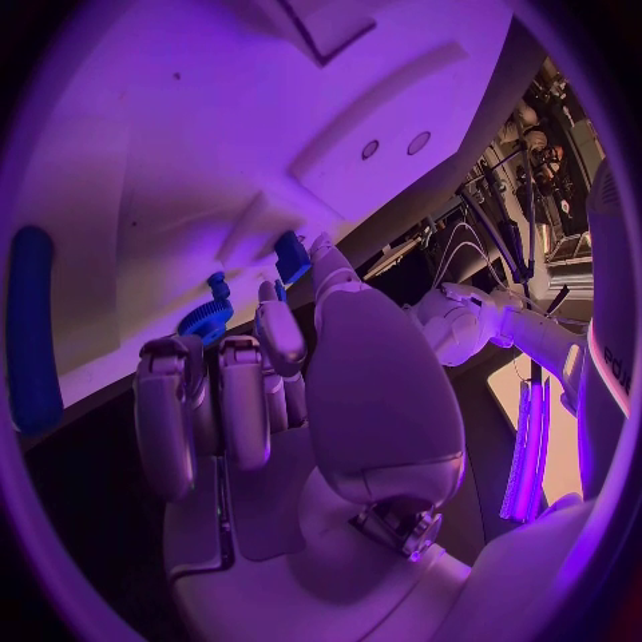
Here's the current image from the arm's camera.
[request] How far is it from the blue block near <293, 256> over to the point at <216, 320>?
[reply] 100 mm
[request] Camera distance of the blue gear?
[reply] Maybe 151 mm.
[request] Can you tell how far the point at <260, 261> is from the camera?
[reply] Depth: 137 mm.
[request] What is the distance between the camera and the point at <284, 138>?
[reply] Around 64 mm.
